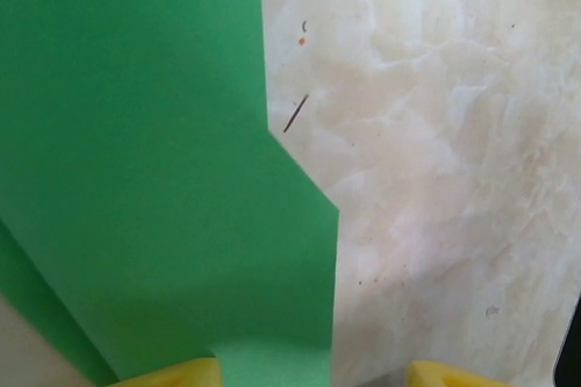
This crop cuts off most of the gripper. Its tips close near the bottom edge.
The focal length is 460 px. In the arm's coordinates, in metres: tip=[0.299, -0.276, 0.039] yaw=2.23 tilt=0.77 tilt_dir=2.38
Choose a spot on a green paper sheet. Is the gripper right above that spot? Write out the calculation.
Green paper sheet: pixel (107, 122)
Spot straight below the gripper: (302, 372)
Offset right in the picture: about -0.027 m
Offset up in the picture: about 0.053 m
Picture right, in the arm's axes = (cos(yaw), sin(yaw)) = (cos(2.23), sin(2.23)) = (-0.612, 0.790)
Picture up, in the arm's axes = (-sin(yaw), cos(yaw)) = (-0.790, -0.612)
Move = offset right * picture right + offset up * picture up = -0.027 * (-0.612, 0.790) + 0.053 * (-0.790, -0.612) = (-0.025, -0.054) m
New position = tip + move = (0.299, -0.276) + (-0.025, -0.054) = (0.274, -0.330) m
Length of the move = sqrt((-0.025)^2 + (-0.054)^2) = 0.060 m
Lined up (within 0.02 m)? 0.060 >= 0.02, so no
